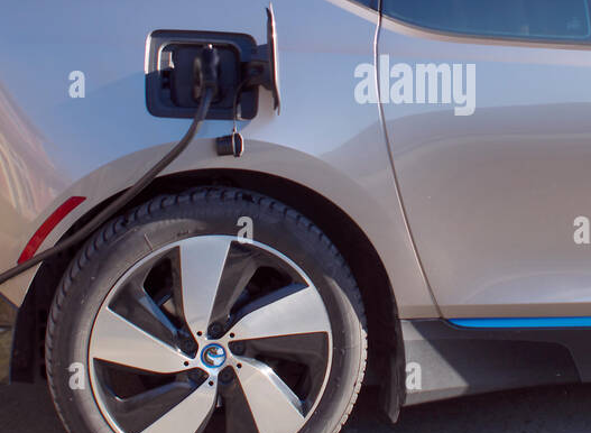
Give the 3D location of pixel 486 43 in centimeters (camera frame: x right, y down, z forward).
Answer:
(50, -46, 321)

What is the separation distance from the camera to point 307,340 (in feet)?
10.7

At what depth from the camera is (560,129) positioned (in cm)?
317

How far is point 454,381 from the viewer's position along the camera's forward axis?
10.9 feet

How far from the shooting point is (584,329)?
3.29 metres

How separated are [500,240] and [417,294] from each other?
0.85 ft

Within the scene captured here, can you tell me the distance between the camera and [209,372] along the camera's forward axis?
10.6 ft

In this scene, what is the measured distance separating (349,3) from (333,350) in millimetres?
908

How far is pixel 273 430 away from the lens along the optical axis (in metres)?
3.28

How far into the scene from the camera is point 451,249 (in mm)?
3220

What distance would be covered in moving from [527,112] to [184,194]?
35.8 inches

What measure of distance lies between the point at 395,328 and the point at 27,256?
3.17ft

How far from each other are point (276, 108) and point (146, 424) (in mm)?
880

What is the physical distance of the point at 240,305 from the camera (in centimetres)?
325

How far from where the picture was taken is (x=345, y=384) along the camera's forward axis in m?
3.30

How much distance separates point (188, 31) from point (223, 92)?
179 millimetres

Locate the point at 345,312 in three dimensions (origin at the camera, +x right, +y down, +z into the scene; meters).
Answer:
(0.13, 0.25, 3.25)

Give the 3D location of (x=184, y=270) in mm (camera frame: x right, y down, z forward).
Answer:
(-277, 136, 3182)
